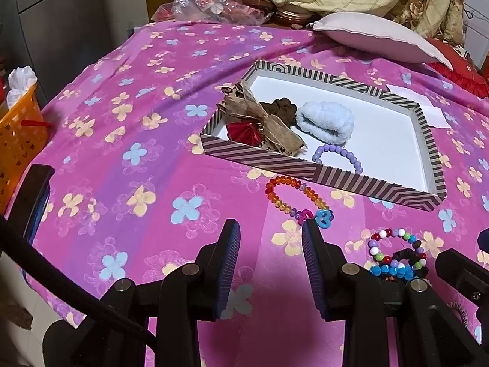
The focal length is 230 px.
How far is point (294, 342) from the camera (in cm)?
16.6
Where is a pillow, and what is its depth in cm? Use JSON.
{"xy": [364, 32], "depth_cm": 47.2}
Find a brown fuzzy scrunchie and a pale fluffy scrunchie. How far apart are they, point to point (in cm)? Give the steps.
Brown fuzzy scrunchie: at (281, 108), depth: about 32.9 cm
Pale fluffy scrunchie: at (329, 121), depth: about 30.9 cm
Offset across the image: about 6.9 cm
Depth offset = 32.9 - 30.9 = 2.0 cm
Distance = sqrt(offset across the image^2 + depth offset^2) = sqrt(6.9^2 + 2.0^2) = 7.2 cm
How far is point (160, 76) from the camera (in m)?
0.437
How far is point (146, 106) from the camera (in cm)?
34.5
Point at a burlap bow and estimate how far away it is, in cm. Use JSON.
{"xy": [239, 103], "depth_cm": 28.8}
